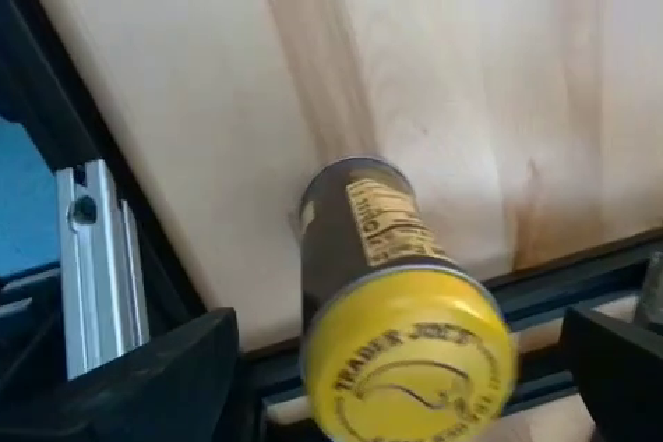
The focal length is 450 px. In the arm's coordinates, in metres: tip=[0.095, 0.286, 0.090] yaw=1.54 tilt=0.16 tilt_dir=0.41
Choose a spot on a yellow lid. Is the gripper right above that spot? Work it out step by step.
Yellow lid: at (401, 354)
Going straight down, the gripper lands at: (406, 328)
Error right in the image ≈ -0.004 m
Error up in the image ≈ 0.005 m (as if seen from straight overhead; perspective puts the point's pixel below the landing spot)
Image right, in the arm's axes = (cos(yaw), sin(yaw)) = (cos(1.54), sin(1.54)) = (0.031, 1.000)
Image up, in the arm's axes = (-sin(yaw), cos(yaw)) = (-1.000, 0.031)
Move = error right * image right + error up * image up = -0.004 * (0.031, 1.000) + 0.005 * (-1.000, 0.031) = (-0.005, -0.004) m
Target = tip + move = (0.095, 0.286) + (-0.005, -0.004) = (0.090, 0.282) m
Distance to move = sqrt((-0.005)^2 + (-0.004)^2) = 0.006 m
Lined up (within 0.02 m)? 0.006 < 0.02, so yes
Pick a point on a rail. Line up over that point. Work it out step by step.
Rail: at (103, 265)
Going straight down, the gripper lands at: (406, 328)
Error right in the image ≈ -0.099 m
Error up in the image ≈ -0.013 m (as if seen from straight overhead; perspective puts the point's pixel above the landing spot)
Image right, in the arm's axes = (cos(yaw), sin(yaw)) = (cos(1.54), sin(1.54)) = (0.031, 1.000)
Image up, in the arm's axes = (-sin(yaw), cos(yaw)) = (-1.000, 0.031)
Move = error right * image right + error up * image up = -0.099 * (0.031, 1.000) + (-0.013) * (-1.000, 0.031) = (0.010, -0.099) m
Target = tip + move = (0.095, 0.286) + (0.010, -0.099) = (0.105, 0.187) m
Distance to move = sqrt(0.010^2 + (-0.099)^2) = 0.100 m
Already lined up (within 0.02 m)? 0.100 >= 0.02, so no
